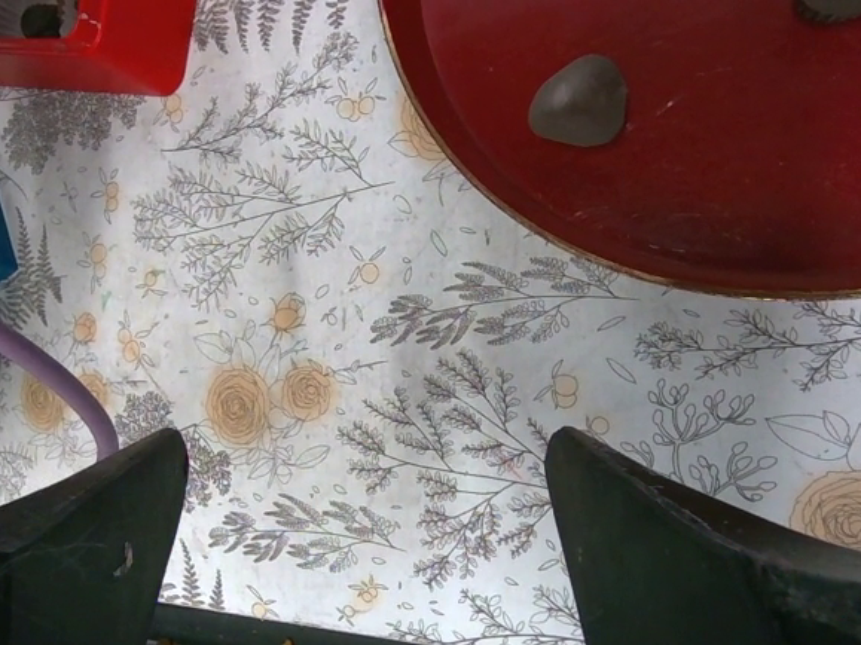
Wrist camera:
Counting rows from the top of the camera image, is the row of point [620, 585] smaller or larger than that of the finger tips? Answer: Larger.
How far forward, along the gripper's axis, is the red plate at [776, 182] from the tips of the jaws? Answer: 10.8 cm.
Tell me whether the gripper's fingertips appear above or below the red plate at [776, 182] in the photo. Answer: Below.
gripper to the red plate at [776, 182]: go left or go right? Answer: Right.
